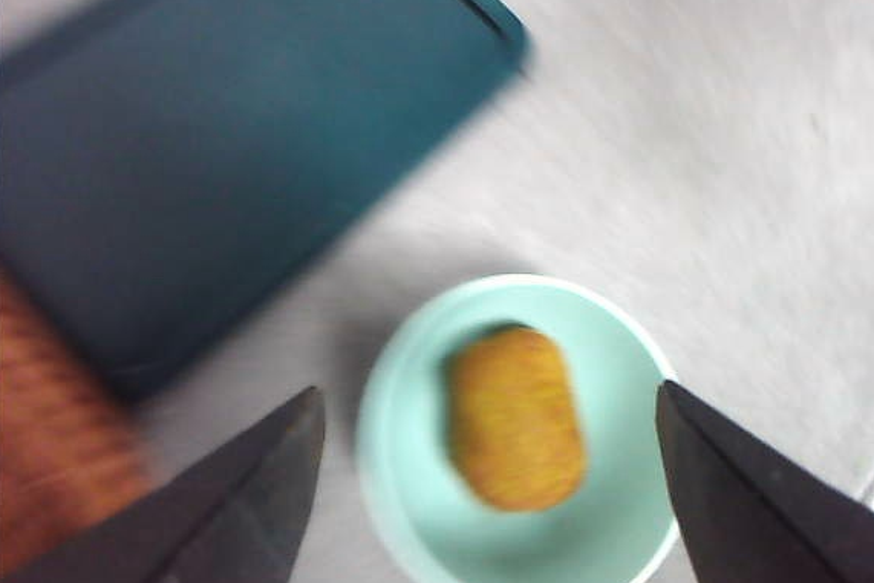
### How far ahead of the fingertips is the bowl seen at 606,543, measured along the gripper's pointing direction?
About 10.8 centimeters along the axis.

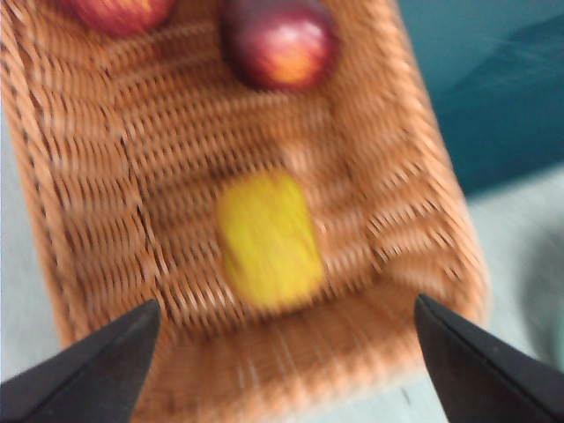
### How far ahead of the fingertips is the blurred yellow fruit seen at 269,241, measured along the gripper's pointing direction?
About 6.9 centimeters along the axis.

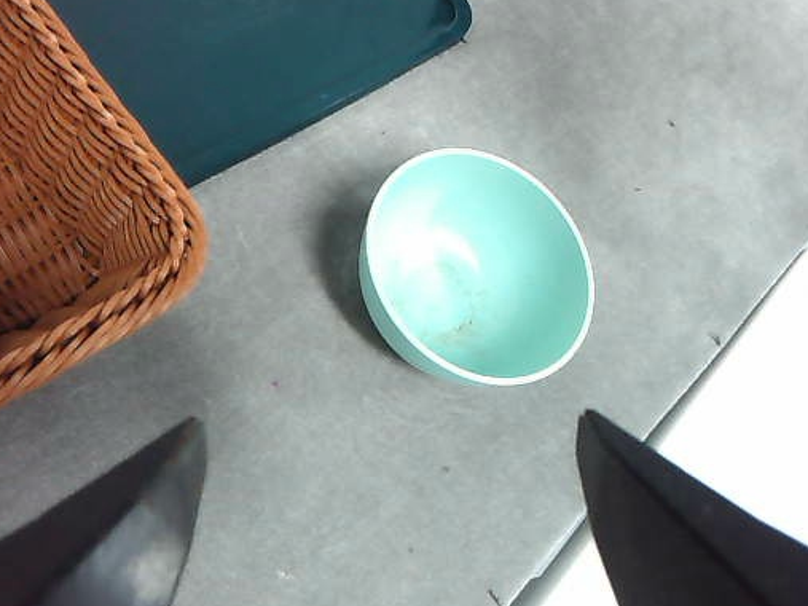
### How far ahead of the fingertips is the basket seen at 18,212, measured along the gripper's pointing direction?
About 19.6 centimeters along the axis.

